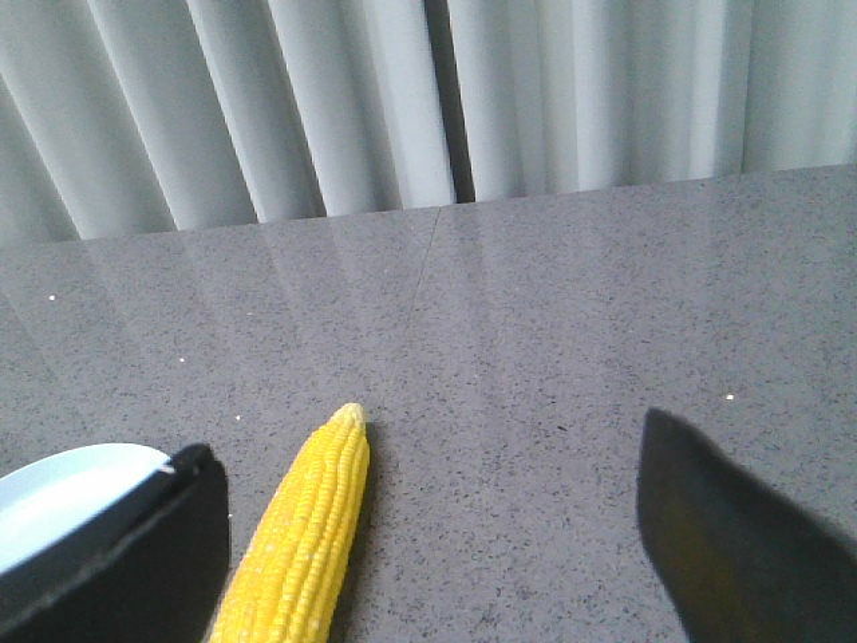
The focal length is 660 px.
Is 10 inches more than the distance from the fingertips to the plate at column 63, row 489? No.
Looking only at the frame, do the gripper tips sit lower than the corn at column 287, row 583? No.
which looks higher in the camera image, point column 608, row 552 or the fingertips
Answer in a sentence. The fingertips are higher in the camera image.
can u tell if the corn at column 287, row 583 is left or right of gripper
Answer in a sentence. With respect to the fingers, the corn at column 287, row 583 is located on the left.
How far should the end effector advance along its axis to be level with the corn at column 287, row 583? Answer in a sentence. To be level with the corn at column 287, row 583, the gripper must still advance 14 centimetres.
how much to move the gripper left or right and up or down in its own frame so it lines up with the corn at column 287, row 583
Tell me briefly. It's 7 centimetres left and 15 centimetres down.
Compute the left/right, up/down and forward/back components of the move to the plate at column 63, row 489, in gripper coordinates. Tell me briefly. Go 24 centimetres left, 20 centimetres down and 27 centimetres forward.
